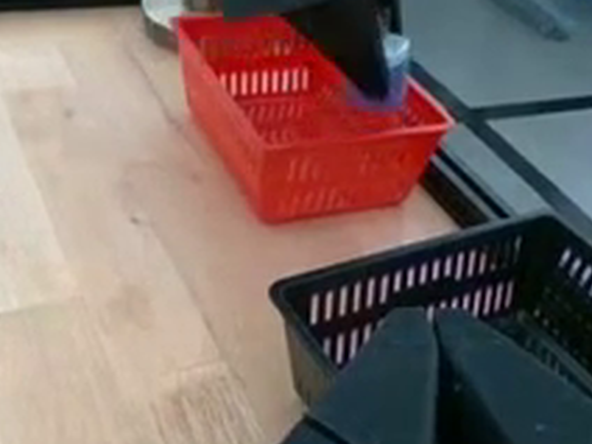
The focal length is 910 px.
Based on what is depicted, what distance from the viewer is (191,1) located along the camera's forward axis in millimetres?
632

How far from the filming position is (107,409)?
0.362 metres

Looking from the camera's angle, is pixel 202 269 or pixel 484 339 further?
pixel 202 269

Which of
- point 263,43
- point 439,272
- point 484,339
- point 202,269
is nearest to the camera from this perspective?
point 484,339

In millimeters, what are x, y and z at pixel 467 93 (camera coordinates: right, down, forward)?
(472, -352, 2459)

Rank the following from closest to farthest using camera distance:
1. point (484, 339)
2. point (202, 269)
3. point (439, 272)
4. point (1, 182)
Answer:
point (484, 339), point (439, 272), point (202, 269), point (1, 182)

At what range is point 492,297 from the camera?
1.378 feet

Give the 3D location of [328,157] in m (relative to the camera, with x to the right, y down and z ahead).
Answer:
(0.017, -0.032, 0.454)

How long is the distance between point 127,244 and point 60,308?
5.3 centimetres

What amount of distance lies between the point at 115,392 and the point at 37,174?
162 mm

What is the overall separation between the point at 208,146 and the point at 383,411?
1.514 ft

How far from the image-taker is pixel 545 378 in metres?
0.084

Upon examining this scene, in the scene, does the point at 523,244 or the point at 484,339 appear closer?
the point at 484,339

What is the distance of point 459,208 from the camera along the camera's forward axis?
49.6cm

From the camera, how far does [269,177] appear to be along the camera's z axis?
45.4cm

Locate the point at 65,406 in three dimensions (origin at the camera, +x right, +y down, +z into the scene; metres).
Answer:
(-0.090, 0.072, 0.361)

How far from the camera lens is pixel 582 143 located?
2314 mm

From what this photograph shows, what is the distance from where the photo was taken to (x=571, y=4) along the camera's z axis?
10.260ft

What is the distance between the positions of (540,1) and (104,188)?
2692 mm

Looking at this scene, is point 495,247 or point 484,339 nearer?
point 484,339

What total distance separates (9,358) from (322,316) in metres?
0.129

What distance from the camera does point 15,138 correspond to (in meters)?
0.511

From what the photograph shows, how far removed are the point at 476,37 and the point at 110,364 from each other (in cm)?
254.9
